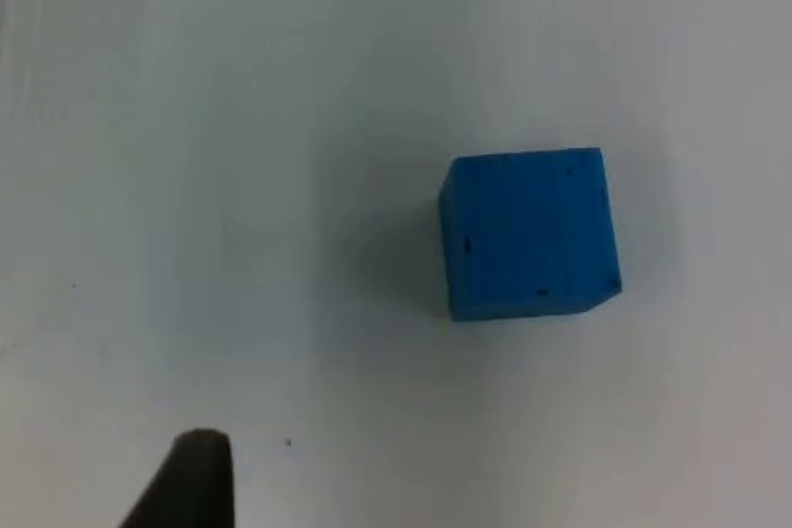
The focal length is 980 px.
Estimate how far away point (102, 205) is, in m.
0.380
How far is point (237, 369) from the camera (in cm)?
36.5
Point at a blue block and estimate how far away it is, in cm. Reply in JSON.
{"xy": [528, 239], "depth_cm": 31.8}
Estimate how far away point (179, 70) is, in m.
0.390
